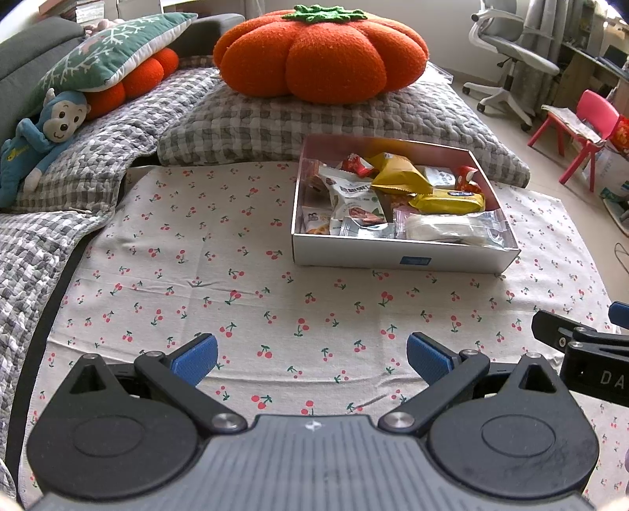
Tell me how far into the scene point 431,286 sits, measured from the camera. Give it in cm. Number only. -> 28.5
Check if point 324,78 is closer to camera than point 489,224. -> no
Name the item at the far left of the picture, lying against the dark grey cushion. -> A blue plush monkey
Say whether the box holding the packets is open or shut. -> The box is open, with its contents showing.
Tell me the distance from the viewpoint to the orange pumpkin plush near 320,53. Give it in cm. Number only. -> 30.3
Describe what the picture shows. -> A robot gripper faces an open box of packaged snacks on a cherry-print cloth, with cushions, a blue plush toy and chairs around it.
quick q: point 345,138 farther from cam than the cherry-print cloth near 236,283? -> yes
